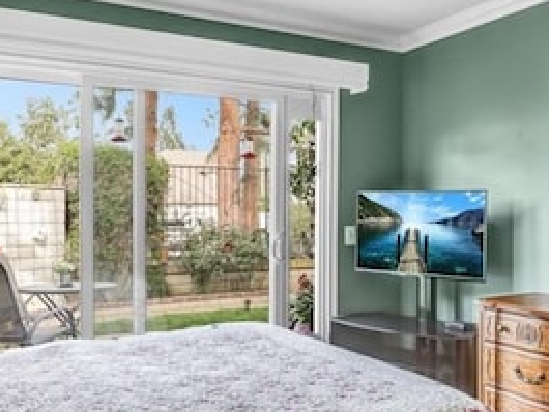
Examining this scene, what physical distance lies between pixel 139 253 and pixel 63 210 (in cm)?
78

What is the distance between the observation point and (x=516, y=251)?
3588 mm

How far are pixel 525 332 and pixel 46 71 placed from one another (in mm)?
2968

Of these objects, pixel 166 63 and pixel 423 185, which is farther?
pixel 423 185

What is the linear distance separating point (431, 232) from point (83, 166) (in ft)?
6.92

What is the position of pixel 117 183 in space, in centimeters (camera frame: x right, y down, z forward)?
(-91, -13, 380)

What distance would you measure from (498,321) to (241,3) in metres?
2.41

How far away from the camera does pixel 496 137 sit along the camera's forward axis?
12.4 ft

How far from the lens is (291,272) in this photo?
4.34 metres

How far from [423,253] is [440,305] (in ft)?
1.78

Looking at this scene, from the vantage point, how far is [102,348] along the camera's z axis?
228cm

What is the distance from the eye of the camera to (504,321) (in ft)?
9.64

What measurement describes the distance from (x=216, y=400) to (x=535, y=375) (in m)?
1.76

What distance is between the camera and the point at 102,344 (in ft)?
7.68

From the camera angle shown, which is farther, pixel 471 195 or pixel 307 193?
pixel 307 193

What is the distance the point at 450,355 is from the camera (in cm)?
348

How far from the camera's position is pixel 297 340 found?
2.35 metres

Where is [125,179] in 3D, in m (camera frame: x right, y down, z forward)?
(-0.87, -0.16, 3.82)

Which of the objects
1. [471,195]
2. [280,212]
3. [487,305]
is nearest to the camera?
[487,305]

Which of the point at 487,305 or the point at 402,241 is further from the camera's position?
the point at 402,241

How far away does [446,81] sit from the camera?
4.22 metres

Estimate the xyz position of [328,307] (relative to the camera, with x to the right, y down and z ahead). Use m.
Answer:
(0.39, 0.72, 4.35)

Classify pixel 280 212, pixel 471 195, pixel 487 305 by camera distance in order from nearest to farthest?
1. pixel 487 305
2. pixel 471 195
3. pixel 280 212
